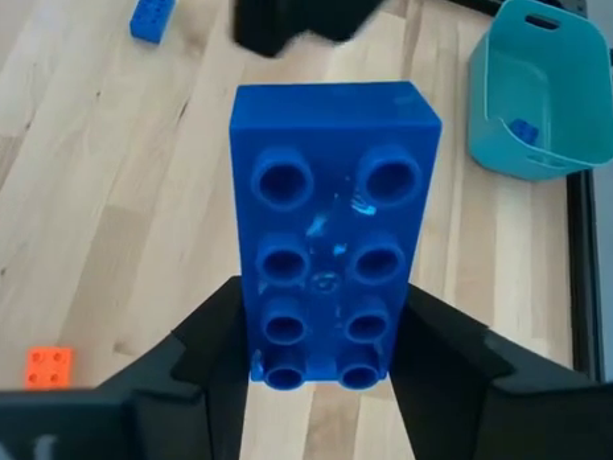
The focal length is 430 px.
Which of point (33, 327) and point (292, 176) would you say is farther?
point (33, 327)

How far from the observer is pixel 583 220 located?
1.802ft

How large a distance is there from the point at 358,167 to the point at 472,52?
61.4 cm

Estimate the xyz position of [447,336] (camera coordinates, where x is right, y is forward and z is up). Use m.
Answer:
(0.024, 0.075, -0.018)

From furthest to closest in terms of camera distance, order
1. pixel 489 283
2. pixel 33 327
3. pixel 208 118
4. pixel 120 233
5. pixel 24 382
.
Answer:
pixel 489 283
pixel 208 118
pixel 120 233
pixel 33 327
pixel 24 382

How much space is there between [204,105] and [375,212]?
1.398ft

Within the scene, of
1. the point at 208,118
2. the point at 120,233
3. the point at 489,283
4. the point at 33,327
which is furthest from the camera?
the point at 489,283

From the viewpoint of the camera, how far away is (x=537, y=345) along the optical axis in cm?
49.7

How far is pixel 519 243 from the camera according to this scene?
530 mm

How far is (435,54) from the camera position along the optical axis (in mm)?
577

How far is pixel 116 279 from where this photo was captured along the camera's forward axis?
0.382 metres

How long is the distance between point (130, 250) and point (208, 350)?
36.1 cm

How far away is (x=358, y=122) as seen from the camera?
0.217 feet

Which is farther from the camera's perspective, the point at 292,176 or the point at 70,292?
the point at 70,292

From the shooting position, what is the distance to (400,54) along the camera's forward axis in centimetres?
55.9

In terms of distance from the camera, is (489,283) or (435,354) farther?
(489,283)

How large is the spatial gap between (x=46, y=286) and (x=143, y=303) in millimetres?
86

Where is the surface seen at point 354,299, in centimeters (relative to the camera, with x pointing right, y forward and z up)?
(0.9, 8.4, -1.3)

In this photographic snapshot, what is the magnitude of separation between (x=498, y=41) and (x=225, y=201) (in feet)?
1.376

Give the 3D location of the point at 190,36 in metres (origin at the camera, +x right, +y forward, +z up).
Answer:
(-0.133, 0.479, 0.222)

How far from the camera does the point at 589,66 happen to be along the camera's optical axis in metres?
0.559

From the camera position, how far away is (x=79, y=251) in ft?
1.242

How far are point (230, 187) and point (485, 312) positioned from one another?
310 millimetres
